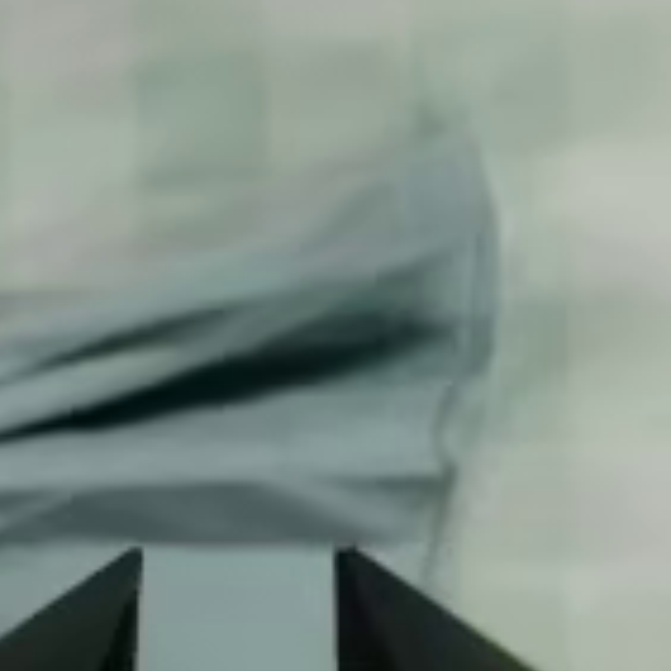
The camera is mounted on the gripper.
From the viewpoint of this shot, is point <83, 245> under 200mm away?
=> No
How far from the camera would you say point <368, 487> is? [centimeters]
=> 29.4
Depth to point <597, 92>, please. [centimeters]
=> 28.5
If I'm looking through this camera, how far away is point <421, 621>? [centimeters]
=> 16.0
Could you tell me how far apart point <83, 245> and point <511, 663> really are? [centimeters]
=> 20.4
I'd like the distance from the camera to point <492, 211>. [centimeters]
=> 29.0
